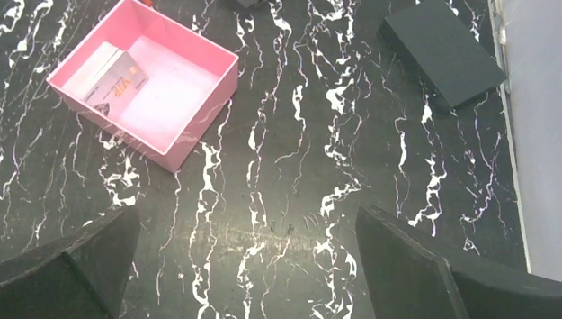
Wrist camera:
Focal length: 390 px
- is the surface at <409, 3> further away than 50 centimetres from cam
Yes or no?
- yes
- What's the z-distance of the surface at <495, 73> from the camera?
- 55.5 centimetres
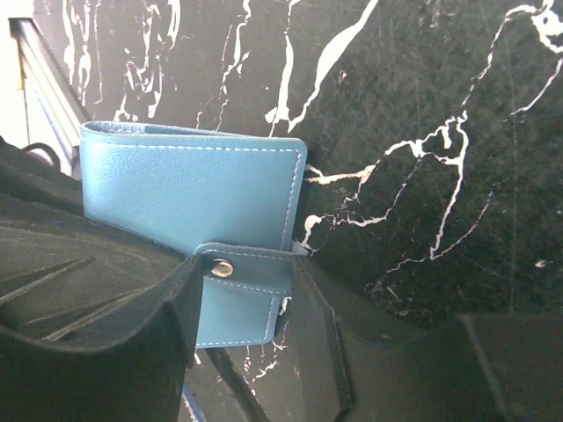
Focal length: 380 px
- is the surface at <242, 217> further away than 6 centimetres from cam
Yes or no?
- yes
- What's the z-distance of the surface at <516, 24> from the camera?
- 8.8 centimetres
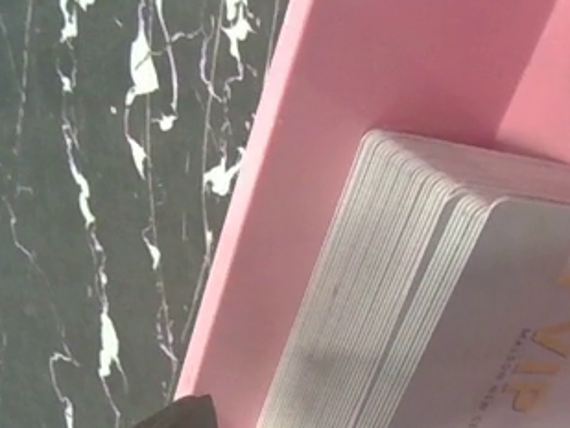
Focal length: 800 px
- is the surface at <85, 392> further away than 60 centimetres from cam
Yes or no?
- no
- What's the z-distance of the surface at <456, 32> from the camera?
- 15.5 centimetres
